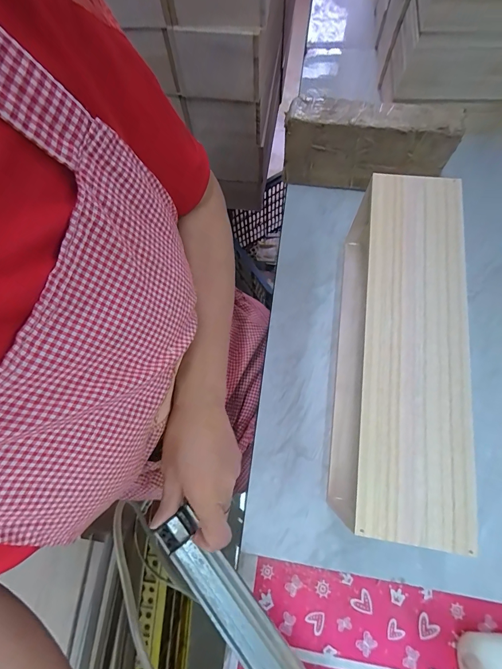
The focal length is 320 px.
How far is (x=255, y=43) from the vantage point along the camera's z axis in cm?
43.8

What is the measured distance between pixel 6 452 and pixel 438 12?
581mm

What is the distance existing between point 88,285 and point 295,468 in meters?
0.302

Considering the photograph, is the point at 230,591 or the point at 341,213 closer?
the point at 230,591

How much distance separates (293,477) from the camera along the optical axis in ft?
1.216

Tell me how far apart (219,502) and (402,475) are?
6.07 inches

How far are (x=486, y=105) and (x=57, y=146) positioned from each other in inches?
22.53

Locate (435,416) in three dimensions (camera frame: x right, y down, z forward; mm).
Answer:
(150, 68, 269)

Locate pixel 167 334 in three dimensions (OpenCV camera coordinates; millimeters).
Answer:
(-61, 0, 233)

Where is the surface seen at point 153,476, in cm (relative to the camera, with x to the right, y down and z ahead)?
(-11.6, 16.9, 37.7)

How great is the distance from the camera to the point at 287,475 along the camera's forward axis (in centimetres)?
37.2

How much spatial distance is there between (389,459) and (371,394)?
0.053 metres

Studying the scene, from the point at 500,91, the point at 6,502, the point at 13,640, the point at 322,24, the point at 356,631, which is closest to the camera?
the point at 6,502

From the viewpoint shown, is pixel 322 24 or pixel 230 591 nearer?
pixel 230 591

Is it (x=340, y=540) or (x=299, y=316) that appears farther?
(x=299, y=316)

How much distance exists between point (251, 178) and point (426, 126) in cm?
34.7

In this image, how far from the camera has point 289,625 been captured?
0.335m

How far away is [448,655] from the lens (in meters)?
0.328

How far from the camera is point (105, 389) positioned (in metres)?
0.194

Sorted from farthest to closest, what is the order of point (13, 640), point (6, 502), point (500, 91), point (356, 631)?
point (500, 91), point (356, 631), point (13, 640), point (6, 502)

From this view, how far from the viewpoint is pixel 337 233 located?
1.548ft

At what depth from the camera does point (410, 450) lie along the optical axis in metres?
0.264

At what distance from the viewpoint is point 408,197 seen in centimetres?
33.3
